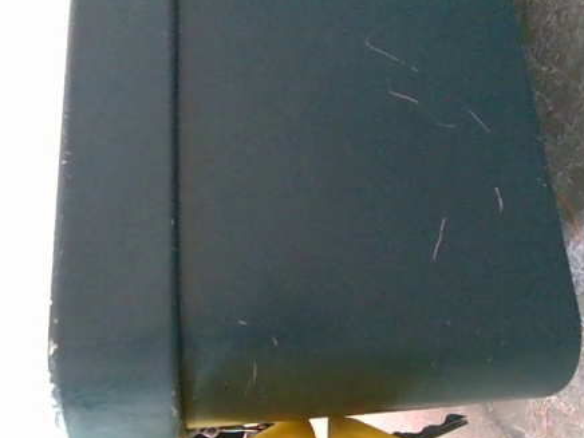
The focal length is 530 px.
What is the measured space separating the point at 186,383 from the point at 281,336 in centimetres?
1.4

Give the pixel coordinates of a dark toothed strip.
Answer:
[437, 429]

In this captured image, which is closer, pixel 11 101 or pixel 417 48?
pixel 417 48

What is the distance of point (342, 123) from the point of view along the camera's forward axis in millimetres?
84

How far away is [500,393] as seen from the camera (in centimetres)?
8.1

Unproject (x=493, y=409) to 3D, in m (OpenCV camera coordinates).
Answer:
(0.073, 0.069, 0.181)

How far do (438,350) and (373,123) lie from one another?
37mm

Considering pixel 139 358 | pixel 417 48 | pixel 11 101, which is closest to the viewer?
pixel 139 358

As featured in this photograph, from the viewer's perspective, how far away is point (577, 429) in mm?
139

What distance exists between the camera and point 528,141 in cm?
8.7

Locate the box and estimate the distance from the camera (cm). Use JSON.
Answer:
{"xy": [348, 186], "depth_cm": 8.1}

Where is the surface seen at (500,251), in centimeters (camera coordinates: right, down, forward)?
(3.3, 0.5, 8.1)

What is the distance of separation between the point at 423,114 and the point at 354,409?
0.05 m

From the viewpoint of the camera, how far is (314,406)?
0.08 meters

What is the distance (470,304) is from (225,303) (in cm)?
3.7

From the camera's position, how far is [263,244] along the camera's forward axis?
7.6cm

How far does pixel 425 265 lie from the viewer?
0.08m

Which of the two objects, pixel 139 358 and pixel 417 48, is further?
pixel 417 48

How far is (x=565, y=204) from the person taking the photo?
120 millimetres
